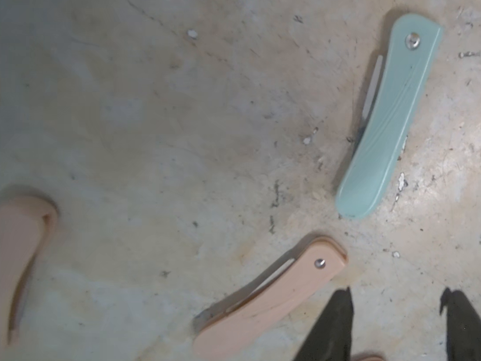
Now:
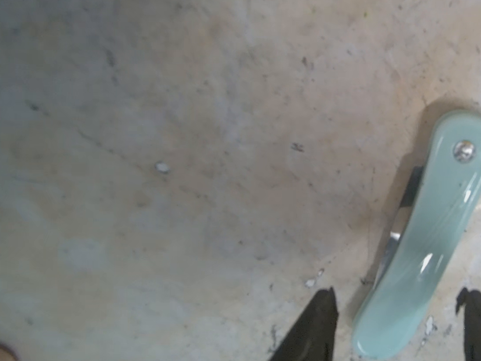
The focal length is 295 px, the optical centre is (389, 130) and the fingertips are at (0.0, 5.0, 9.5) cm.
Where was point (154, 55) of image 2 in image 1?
out of view
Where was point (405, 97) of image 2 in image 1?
out of view
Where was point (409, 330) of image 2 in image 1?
[381, 187]
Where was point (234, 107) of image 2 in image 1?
out of view
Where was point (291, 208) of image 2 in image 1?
[292, 72]
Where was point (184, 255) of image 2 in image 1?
[206, 114]
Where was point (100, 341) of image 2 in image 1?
[131, 196]
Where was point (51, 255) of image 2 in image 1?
[97, 112]
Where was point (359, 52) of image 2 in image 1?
out of view
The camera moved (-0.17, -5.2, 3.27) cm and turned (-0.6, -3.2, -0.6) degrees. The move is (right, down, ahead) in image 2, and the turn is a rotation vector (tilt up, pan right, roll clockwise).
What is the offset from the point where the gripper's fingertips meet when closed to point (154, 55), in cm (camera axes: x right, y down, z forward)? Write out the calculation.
In image 1: out of view, so can't triangulate
Depth by eye ≈ 8.7 cm
Right of the camera = (x - centre x) × depth / focal length = (154 - 389) × 8.7 / 295 = -6.9 cm
Down from the camera = (y - centre y) × depth / focal length = (55 - 130) × 8.7 / 295 = -2.2 cm
Offset = (right, down, depth) - fingertips = (-6.9, -2.2, 8.7) - (0.0, 5.0, 9.5) = (-6.9, -7.2, -0.8) cm
Would the fingertips close on that exact spot? no
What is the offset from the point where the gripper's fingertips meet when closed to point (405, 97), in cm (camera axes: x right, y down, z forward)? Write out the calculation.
In image 1: out of view, so can't triangulate
Depth by eye ≈ 9.3 cm
Right of the camera = (x - centre x) × depth / focal length = (405 - 389) × 9.3 / 295 = 0.5 cm
Down from the camera = (y - centre y) × depth / focal length = (97 - 130) × 9.3 / 295 = -1.0 cm
Offset = (right, down, depth) - fingertips = (0.5, -1.0, 9.3) - (0.0, 5.0, 9.5) = (0.5, -6.0, -0.2) cm
Would the fingertips close on that exact spot? no
